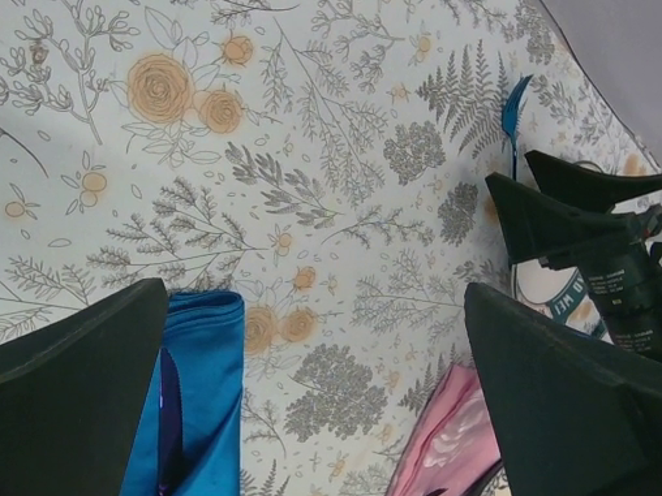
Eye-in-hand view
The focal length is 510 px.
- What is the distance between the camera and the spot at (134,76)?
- ~28.1 centimeters
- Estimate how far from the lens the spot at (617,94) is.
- ~60.1 centimeters
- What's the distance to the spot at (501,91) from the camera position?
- ~47.9 centimeters
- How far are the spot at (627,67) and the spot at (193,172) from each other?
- ~48.8 centimeters
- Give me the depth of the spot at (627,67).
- ~54.6 centimeters
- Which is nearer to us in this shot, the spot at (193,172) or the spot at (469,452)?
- the spot at (193,172)
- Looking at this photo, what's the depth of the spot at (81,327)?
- ~10.3 centimeters
